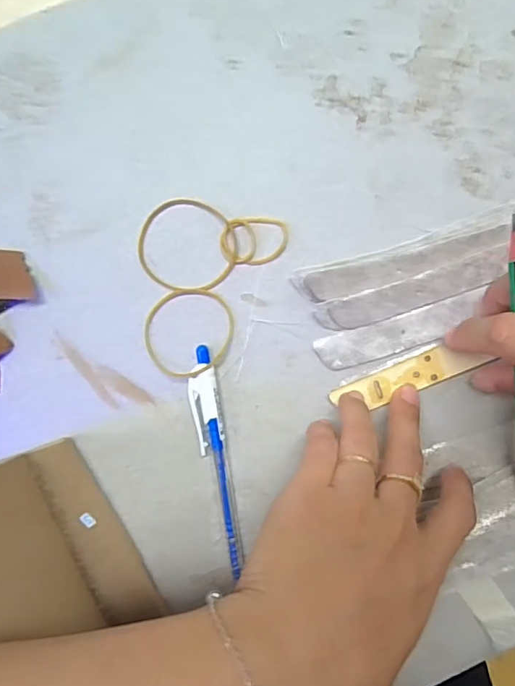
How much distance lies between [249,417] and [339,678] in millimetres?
144

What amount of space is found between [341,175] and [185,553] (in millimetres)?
215

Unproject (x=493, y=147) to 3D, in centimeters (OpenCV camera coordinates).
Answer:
(12.0, -9.8, 27.8)

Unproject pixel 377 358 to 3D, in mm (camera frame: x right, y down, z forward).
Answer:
(64, 9, 284)

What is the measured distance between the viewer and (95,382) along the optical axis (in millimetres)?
288

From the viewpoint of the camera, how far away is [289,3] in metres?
0.28

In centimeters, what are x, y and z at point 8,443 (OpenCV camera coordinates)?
(-12.8, 5.4, 29.5)

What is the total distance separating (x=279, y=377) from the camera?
0.29 meters

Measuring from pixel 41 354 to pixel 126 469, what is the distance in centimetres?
7.2

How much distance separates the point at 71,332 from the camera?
0.29 m

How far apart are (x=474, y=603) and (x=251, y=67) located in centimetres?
30.6

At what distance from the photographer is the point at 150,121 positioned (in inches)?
11.08

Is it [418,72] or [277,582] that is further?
[418,72]

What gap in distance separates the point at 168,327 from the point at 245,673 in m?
0.17

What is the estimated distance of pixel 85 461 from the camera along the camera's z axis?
290mm

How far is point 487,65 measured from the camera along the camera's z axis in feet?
0.91

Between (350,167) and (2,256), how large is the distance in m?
0.18

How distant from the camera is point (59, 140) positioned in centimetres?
28.2

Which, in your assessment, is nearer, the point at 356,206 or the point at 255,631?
the point at 255,631

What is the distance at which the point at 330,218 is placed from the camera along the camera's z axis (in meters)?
0.28

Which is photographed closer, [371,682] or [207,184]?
[371,682]
